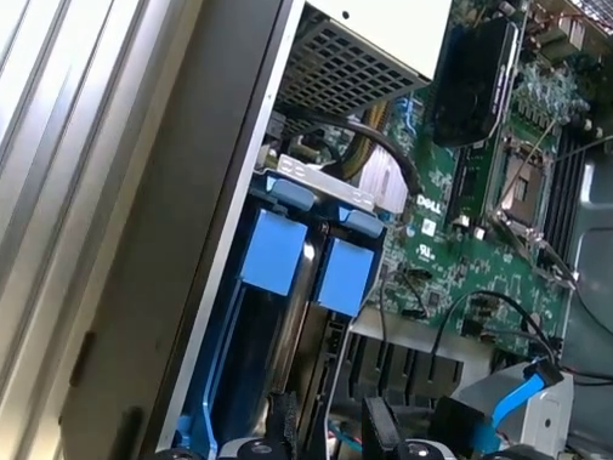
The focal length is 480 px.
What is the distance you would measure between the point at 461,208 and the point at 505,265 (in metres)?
0.087

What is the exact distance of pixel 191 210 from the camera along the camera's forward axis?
16.9 cm

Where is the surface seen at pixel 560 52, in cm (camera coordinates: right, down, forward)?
(24.2, -17.0, 46.1)

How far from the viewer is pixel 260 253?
165 mm

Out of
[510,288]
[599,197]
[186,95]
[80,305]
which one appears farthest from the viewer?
[599,197]

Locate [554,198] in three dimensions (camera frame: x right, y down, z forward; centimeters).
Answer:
(23.9, -3.0, 46.7)

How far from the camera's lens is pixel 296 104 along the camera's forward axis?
0.247 metres

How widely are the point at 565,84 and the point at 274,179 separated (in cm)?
43.6

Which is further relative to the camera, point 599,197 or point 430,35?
point 599,197

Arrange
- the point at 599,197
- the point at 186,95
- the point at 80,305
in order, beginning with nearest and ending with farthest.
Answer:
the point at 186,95, the point at 80,305, the point at 599,197

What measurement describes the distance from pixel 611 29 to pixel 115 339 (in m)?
0.505

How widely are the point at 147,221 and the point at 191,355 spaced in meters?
0.113

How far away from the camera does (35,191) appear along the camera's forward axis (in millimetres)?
271

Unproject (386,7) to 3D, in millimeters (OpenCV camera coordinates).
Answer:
(31, -85, 183)

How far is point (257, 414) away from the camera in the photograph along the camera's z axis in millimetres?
174

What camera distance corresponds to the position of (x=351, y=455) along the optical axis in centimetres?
23.9

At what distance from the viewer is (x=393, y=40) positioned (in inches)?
7.27

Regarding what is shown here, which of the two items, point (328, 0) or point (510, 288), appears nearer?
point (328, 0)

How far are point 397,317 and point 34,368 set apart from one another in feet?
0.821

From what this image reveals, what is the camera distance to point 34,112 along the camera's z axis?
0.893 ft

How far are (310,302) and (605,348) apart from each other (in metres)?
0.371

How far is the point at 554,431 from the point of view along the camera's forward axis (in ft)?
1.091

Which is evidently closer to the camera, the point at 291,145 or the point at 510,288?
the point at 291,145
